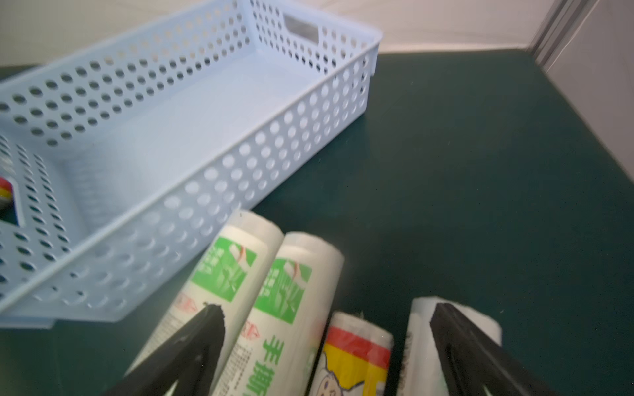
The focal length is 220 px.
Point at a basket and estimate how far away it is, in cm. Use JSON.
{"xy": [157, 131], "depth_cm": 29.0}
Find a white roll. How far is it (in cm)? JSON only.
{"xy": [269, 363], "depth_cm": 11.5}
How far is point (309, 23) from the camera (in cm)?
28.8
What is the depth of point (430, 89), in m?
0.307
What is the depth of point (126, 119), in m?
0.304
